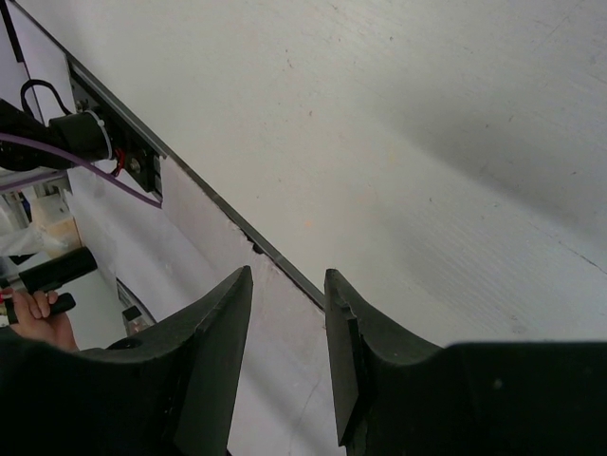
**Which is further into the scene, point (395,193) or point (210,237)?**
point (210,237)

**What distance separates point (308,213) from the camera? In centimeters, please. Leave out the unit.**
28.4

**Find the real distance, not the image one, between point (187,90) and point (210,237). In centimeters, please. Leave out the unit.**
15.7

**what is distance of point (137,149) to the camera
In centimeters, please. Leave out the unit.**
44.9

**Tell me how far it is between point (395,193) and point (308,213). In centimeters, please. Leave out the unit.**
8.1

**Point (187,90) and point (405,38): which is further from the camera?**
point (187,90)

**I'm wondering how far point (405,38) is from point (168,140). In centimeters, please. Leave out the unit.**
29.0

